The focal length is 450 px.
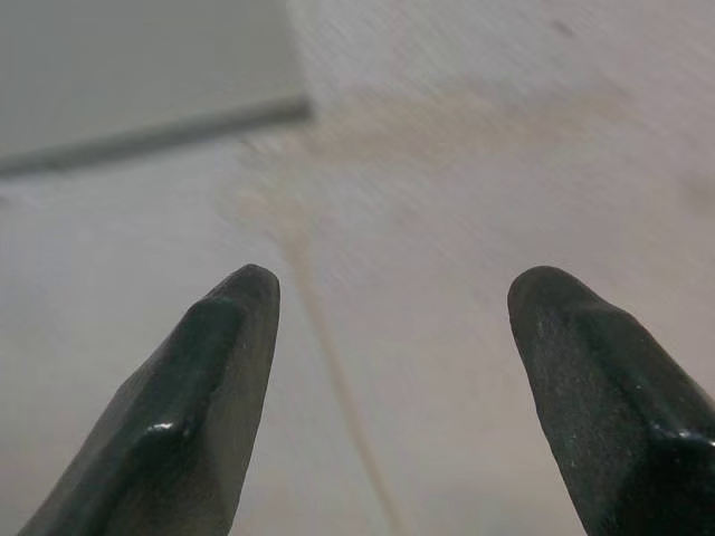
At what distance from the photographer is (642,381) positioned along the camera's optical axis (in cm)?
6.1

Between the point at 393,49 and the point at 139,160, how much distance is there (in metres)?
0.13

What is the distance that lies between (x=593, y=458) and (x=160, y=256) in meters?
0.23

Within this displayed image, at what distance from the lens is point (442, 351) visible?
0.772 feet

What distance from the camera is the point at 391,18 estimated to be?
164 mm

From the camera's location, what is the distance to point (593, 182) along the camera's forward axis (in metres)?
0.18

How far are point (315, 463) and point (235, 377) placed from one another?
0.28 m

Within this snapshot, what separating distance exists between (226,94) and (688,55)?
172mm

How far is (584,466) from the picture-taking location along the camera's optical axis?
0.07 meters

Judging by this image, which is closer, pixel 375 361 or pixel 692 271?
pixel 692 271

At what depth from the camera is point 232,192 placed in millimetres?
217

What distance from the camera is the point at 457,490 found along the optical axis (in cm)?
29.0

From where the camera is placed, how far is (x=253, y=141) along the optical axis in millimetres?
201

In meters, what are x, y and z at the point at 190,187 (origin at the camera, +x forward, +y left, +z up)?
(0.221, 0.082, 0.038)

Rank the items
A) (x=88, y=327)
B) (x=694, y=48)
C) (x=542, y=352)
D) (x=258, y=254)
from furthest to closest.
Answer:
1. (x=88, y=327)
2. (x=258, y=254)
3. (x=694, y=48)
4. (x=542, y=352)

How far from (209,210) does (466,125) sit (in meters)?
0.13

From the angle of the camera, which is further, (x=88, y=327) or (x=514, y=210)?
(x=88, y=327)

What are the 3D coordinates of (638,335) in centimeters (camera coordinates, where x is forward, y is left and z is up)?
(6.8, -4.3, -1.1)

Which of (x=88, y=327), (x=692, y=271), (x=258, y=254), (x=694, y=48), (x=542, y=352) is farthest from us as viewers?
(x=88, y=327)

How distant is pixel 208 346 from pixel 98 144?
201 mm

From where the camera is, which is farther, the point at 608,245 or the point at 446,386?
the point at 446,386

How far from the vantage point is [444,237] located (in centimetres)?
20.3

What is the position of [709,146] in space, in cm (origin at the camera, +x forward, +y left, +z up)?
(16.2, -12.7, 4.3)
